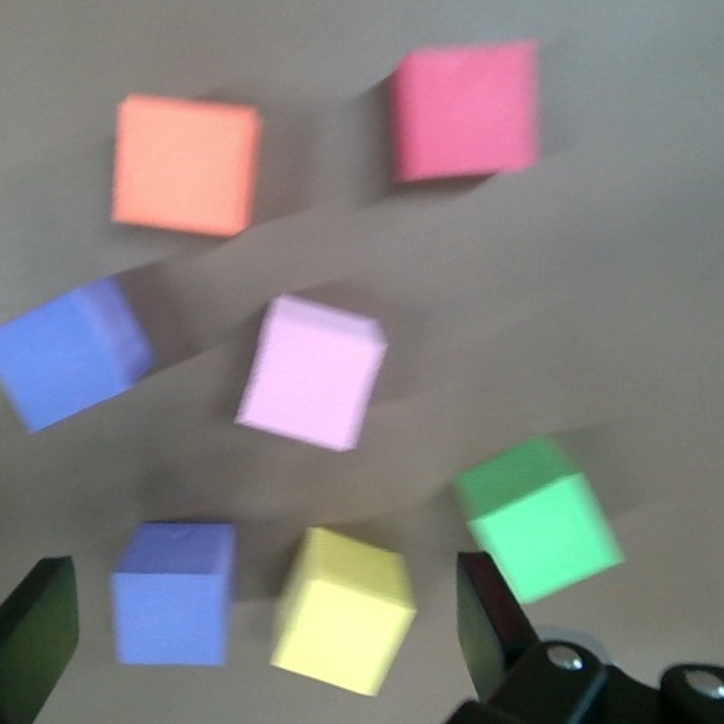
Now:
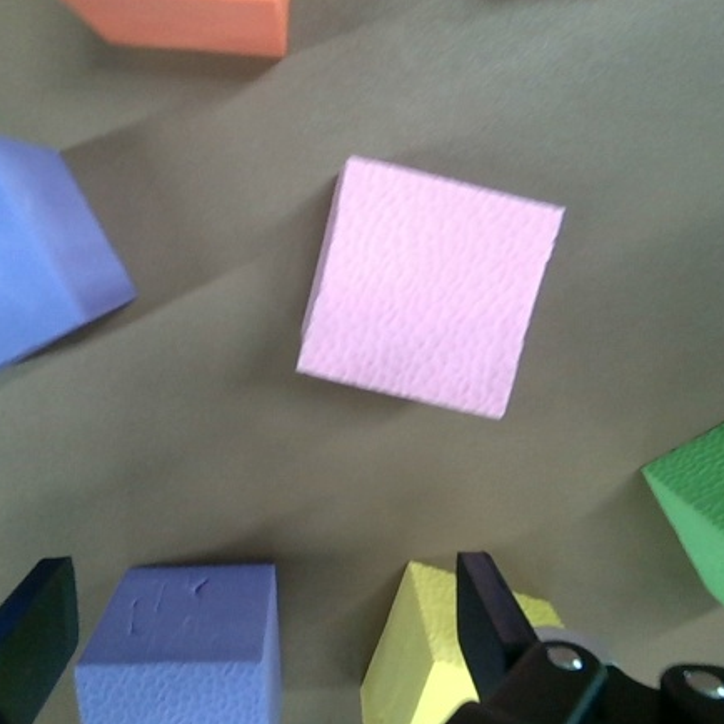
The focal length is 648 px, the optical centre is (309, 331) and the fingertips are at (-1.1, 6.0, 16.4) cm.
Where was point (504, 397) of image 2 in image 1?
[354, 440]
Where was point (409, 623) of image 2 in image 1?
[304, 560]
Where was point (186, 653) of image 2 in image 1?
[176, 572]
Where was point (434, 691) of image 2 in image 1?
[311, 595]
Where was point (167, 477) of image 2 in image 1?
[169, 469]
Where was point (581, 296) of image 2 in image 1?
[417, 373]
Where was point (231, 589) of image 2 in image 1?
[204, 537]
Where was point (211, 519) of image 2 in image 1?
[194, 495]
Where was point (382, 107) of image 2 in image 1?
[302, 260]
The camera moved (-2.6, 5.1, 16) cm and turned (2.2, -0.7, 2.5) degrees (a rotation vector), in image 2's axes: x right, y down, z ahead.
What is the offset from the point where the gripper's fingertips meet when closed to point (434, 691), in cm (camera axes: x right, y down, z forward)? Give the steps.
Same point in image 1: (311, 595)
Lens distortion: small
Without the rotation = (311, 595) rotated by (-2.2, 0.7, -2.5) degrees = (331, 624)
Disparity in x = 331 - 434 = -103 px
Pixels from centre = 331 - 309 = 22 px
Depth = (focal length · move right - pixels from centre · move ahead) / disparity = (648 · (-2.6) - 22 · 16) / (-103) = (-1684.8 - 352) / (-103) = -2036.8 / (-103) = 19.8 cm
Right of the camera ≈ 3.9 cm
Down from the camera ≈ 11.2 cm
Offset = (right, down, depth) - fingertips = (3.9, 11.2, 19.8) - (-1.1, 6.0, 16.4) = (5.0, 5.2, 3.4) cm
Would closing now pinch that exact spot? no
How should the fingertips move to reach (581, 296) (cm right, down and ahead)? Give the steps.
Same point in image 1: (417, 373)
Lens distortion: small
Without the rotation = (417, 373) rotated by (-2.2, 0.7, -2.5) degrees = (428, 393)
Disparity in x = 428 - 581 = -153 px
Pixels from centre = 428 - 309 = 119 px
Depth = (focal length · move right - pixels from centre · move ahead) / disparity = (648 · (-2.6) - 119 · 16) / (-153) = (-1684.8 - 1904) / (-153) = -3588.8 / (-153) = 23.5 cm
Right of the camera = (x - centre x) · depth / focal length = (581 - 309) · 23.5 / 648 = 9.9 cm
Down from the camera = (y - centre y) · depth / focal length = (296 - 331) · 23.5 / 648 = -1.3 cm
Offset = (right, down, depth) - fingertips = (9.9, -1.3, 23.5) - (-1.1, 6.0, 16.4) = (11.0, -7.3, 7.1) cm
Would closing now pinch that exact spot? no
